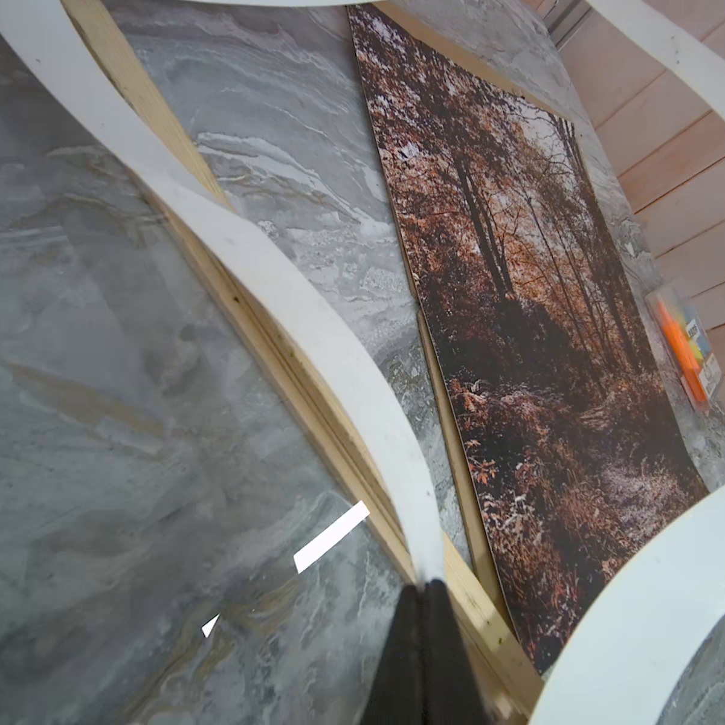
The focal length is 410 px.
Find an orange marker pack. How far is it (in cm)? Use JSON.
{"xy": [685, 351], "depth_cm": 45.7}
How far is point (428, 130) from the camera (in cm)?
28.8
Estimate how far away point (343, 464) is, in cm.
17.3
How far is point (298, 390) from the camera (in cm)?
16.9
